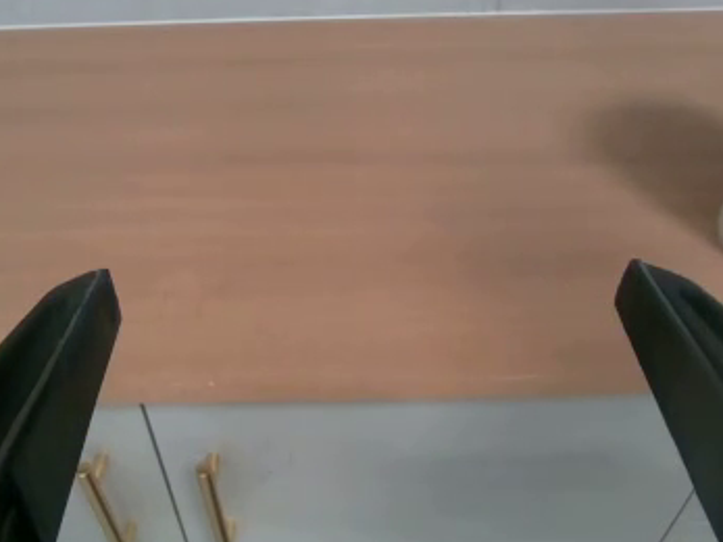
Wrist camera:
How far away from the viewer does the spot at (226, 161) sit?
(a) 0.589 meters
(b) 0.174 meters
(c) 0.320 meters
a
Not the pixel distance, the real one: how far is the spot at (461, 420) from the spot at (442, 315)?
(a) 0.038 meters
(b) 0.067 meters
b
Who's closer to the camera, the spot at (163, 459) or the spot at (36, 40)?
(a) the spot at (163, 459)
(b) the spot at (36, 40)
a
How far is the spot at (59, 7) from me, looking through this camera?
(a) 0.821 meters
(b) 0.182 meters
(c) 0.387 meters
a
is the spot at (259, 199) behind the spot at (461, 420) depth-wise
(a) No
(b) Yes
b
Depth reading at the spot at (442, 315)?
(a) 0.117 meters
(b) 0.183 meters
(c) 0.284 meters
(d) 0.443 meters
d
